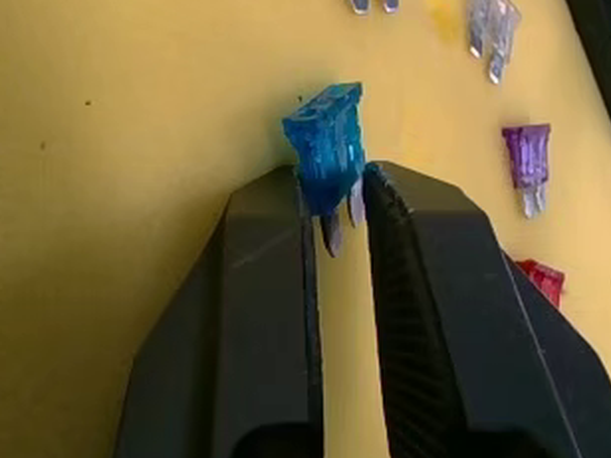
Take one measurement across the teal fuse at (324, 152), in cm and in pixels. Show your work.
Physical span ≈ 2.1 cm
Endpoints: (321, 92), (330, 255)
Span in the image = √((330 − 321)² + (255 − 92)²) = 163 px
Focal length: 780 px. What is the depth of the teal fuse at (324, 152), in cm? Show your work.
Depth = focal length × physical span / span in the image = 780 × 2.1 / 163 = 10.0 cm
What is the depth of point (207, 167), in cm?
8.7
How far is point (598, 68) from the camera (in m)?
0.220
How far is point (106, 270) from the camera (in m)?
0.075
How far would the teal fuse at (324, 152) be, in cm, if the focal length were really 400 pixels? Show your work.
Depth = focal length × physical span / span in the image = 400 × 2.1 / 163 = 5.2 cm
